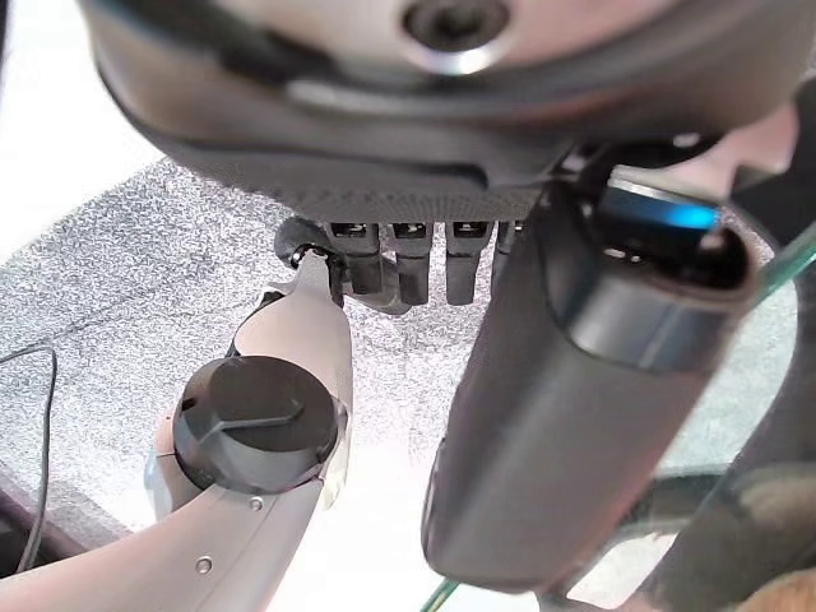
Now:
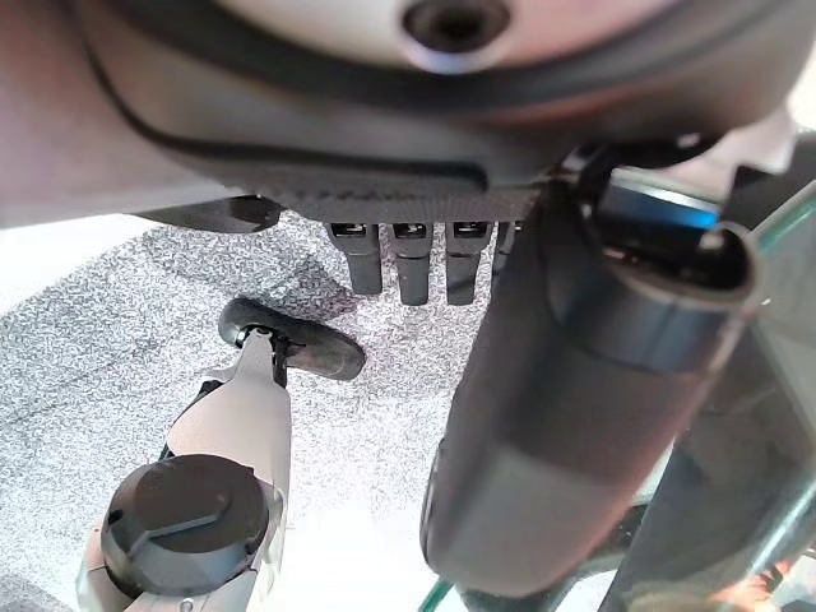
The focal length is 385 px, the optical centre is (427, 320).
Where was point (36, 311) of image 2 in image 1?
[94, 216]
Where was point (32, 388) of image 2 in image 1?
[88, 296]
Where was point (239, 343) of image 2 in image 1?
[294, 263]
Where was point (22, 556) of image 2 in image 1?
[71, 464]
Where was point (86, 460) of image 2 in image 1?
[137, 374]
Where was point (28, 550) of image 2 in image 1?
[77, 458]
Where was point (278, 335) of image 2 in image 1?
[334, 258]
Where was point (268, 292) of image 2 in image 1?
hidden
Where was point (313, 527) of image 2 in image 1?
[349, 462]
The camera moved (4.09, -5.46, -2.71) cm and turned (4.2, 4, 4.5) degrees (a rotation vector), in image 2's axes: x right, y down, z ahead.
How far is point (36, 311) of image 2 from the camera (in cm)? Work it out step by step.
Same point in image 1: (94, 216)
Lens distortion: small
Without the rotation = (94, 216) rotated by (-4.2, -4, -4.5) degrees = (43, 269)
Parallax in y = 269 - 311 = -42 px
Pixels from centre = 269 - 320 = -51 px
Depth = (focal length * move down - pixels from centre * move ahead) / parallax = (385 * (-5.46) - (-51) * (-2.71)) / (-42) = (-2102.1 - 138.21) / (-42) = -2240.31 / (-42) = 53.3 cm
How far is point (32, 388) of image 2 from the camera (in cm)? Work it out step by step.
Same point in image 1: (88, 296)
Lens distortion: small
Without the rotation = (88, 296) rotated by (-4.2, -4, -4.5) degrees = (37, 353)
Parallax in y = 353 - 388 = -35 px
Pixels from centre = 353 - 320 = 33 px
Depth = (focal length * move down - pixels from centre * move ahead) / parallax = (385 * (-5.46) - 33 * (-2.71)) / (-35) = (-2102.1 - (-89.43)) / (-35) = -2012.67 / (-35) = 57.5 cm
